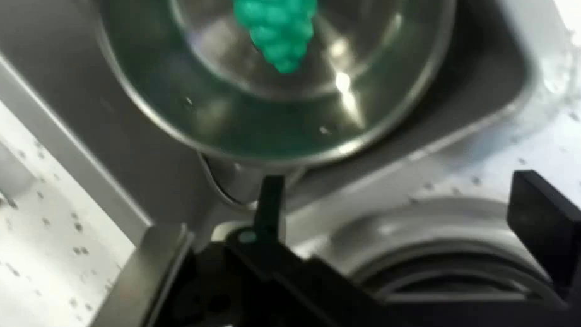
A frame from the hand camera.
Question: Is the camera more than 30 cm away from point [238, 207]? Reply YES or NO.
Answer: NO.

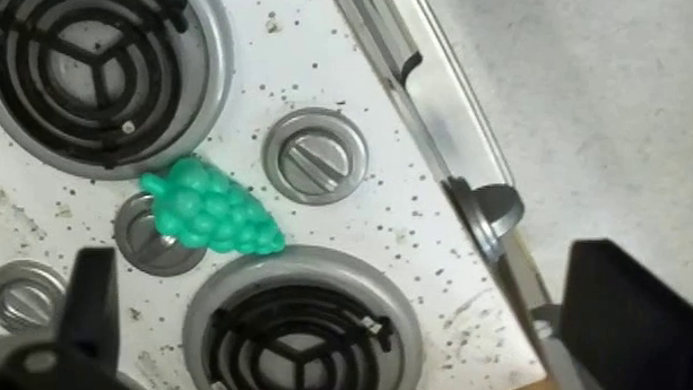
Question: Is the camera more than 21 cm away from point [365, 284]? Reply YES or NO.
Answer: YES.

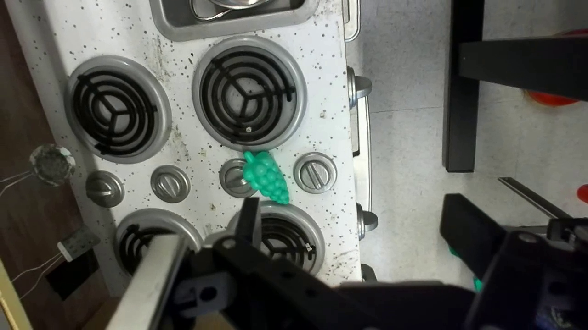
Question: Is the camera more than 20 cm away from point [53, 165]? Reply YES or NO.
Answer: YES.

